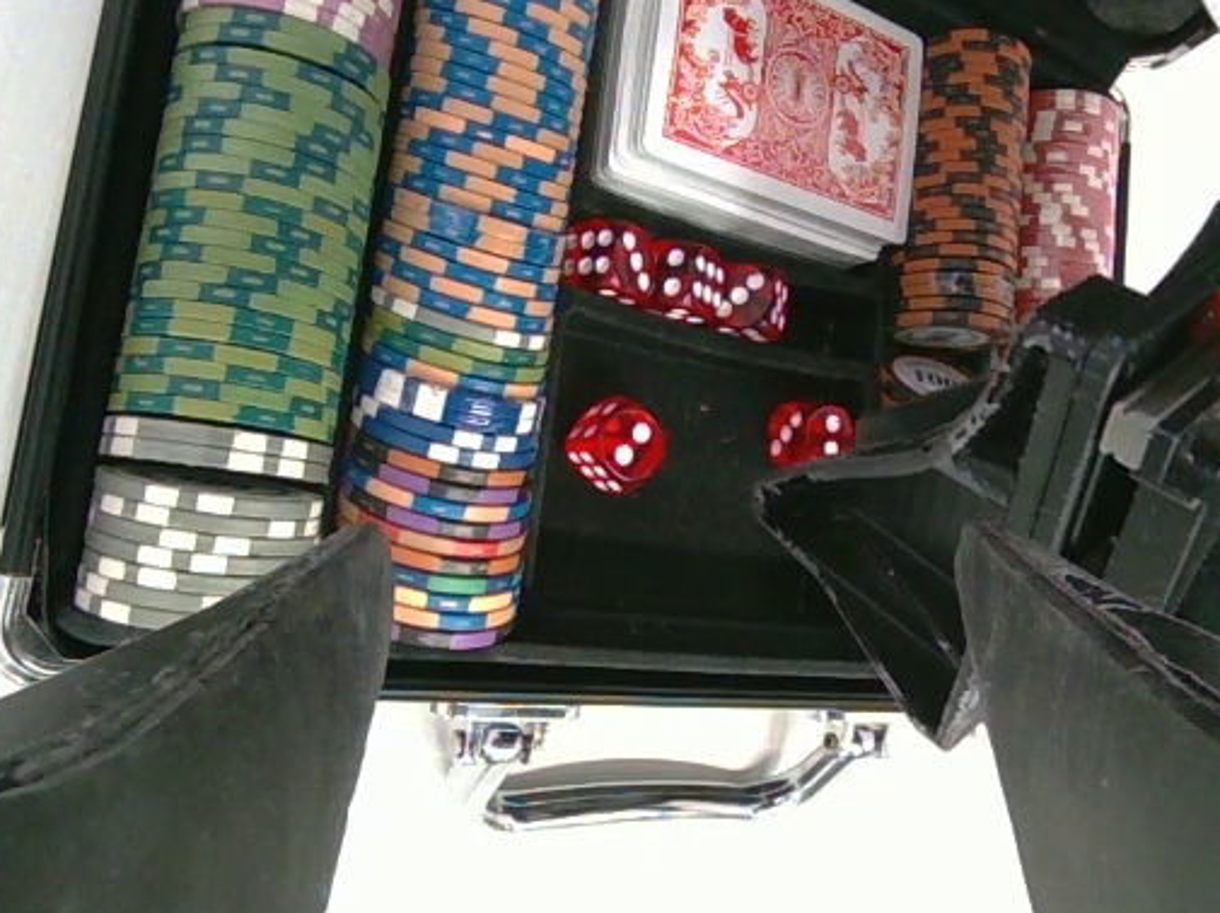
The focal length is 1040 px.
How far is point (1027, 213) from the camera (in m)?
0.318
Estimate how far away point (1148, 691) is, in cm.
9.0
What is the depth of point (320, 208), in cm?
19.0
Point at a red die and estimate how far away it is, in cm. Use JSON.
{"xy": [614, 438], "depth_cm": 25.3}
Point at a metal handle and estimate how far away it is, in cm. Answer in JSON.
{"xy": [527, 807], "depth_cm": 25.0}
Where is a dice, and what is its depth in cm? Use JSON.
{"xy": [805, 421], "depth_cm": 28.6}
